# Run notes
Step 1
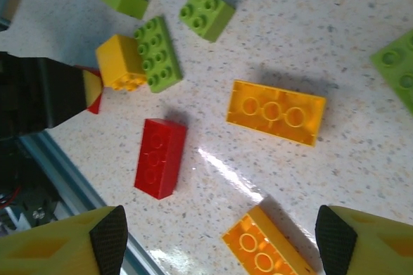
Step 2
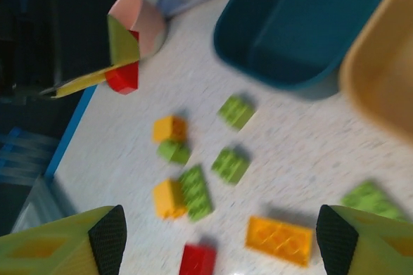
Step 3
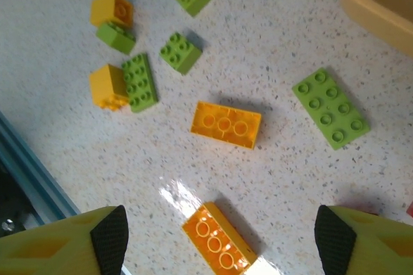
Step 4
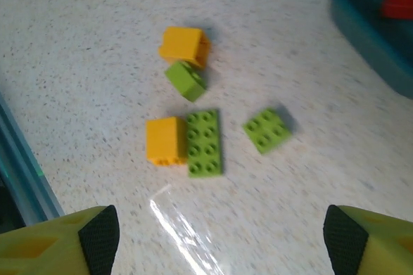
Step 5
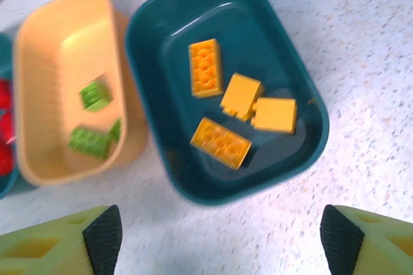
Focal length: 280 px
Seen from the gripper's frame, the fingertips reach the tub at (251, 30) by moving 40 millimetres right, 18 millimetres up and 283 millimetres forward.
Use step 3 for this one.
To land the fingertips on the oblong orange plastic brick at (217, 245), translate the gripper 1 millimetre left, 128 millimetres down and 93 millimetres forward.
